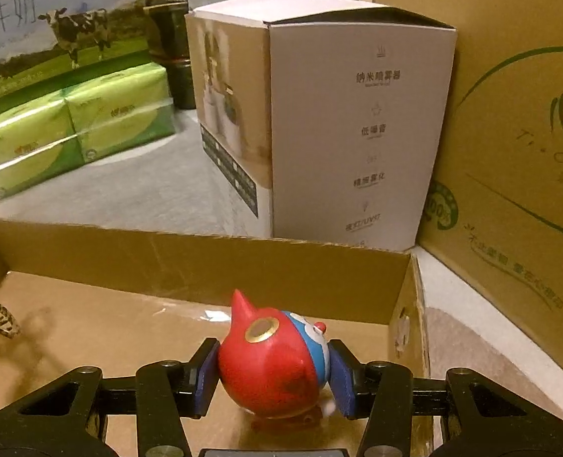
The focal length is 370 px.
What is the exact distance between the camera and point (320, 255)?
20.6 cm

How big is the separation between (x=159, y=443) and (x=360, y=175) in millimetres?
192

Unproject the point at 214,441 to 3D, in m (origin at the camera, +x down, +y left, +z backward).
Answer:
(0.114, 0.036, -0.175)

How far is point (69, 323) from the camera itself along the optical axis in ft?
0.76

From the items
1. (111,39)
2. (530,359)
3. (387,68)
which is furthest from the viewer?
(111,39)

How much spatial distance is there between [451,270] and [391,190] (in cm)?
9.4

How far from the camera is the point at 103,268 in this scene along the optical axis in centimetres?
24.3

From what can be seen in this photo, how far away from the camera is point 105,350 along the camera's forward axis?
21.8cm

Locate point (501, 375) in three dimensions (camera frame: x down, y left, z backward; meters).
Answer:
(0.093, -0.146, -0.200)

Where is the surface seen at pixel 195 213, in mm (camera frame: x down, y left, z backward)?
(-15, 79, -339)

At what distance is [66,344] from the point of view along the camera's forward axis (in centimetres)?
21.9

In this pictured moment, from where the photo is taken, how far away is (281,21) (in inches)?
5.76

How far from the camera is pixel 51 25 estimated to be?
1.151 feet

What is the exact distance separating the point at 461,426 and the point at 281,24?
0.524ft

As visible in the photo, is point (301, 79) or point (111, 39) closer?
point (301, 79)

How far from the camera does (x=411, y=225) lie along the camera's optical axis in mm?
279

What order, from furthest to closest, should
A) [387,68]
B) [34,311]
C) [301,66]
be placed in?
[34,311], [387,68], [301,66]

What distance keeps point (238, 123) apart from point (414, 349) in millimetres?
149

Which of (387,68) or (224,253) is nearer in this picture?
(387,68)

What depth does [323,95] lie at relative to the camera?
0.582 ft

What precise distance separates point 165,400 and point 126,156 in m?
0.42

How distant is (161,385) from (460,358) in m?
0.20

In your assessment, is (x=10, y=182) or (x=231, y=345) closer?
(x=231, y=345)
